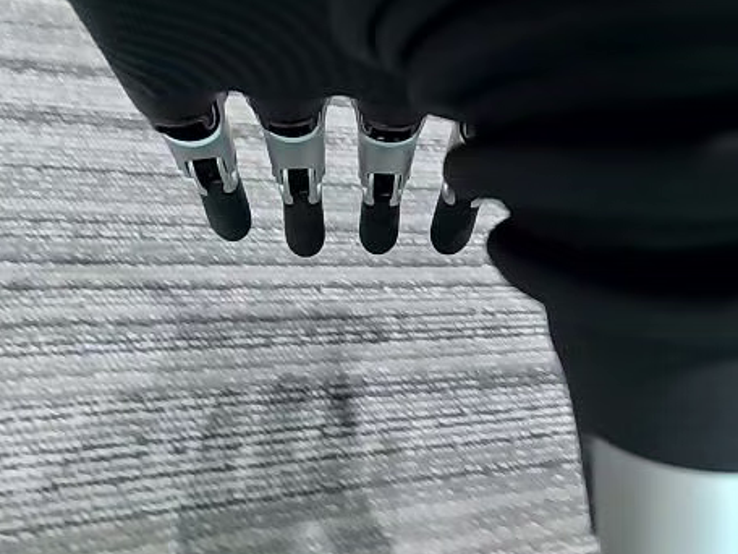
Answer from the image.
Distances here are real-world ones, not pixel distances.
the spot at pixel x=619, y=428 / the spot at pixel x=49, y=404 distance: 22 centimetres
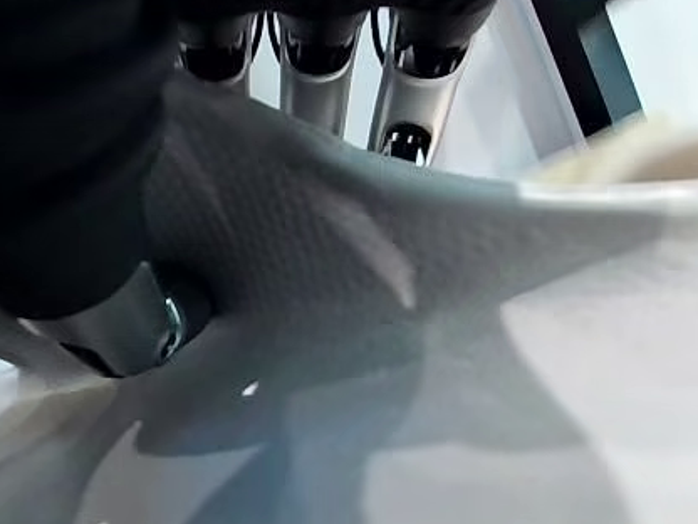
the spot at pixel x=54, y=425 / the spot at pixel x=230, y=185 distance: 7 centimetres
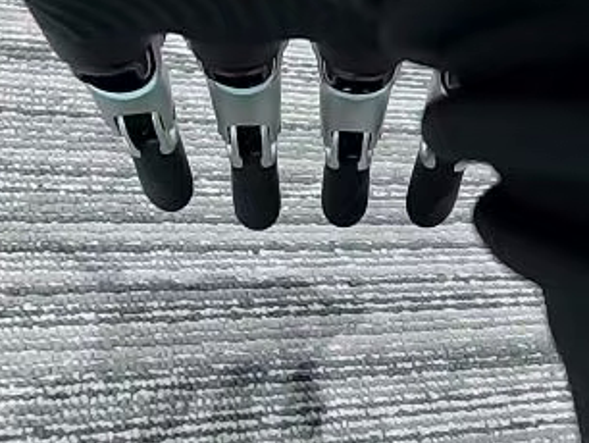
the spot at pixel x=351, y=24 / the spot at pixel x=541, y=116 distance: 4 centimetres
